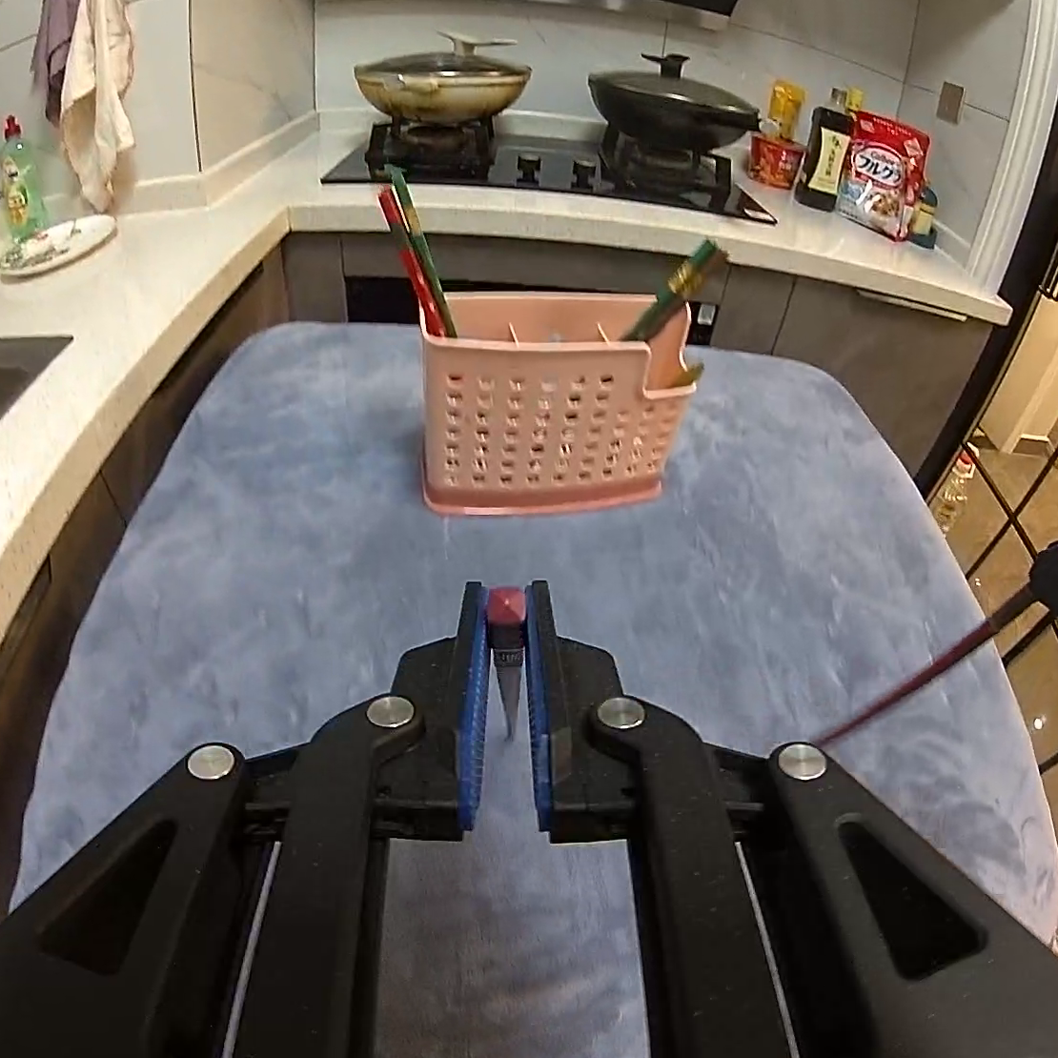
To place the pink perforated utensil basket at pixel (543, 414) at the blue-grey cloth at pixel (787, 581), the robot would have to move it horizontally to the right in the image.
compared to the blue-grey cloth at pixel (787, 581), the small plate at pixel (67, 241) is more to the left in this shot.
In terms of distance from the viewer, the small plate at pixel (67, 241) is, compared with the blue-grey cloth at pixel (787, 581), farther.
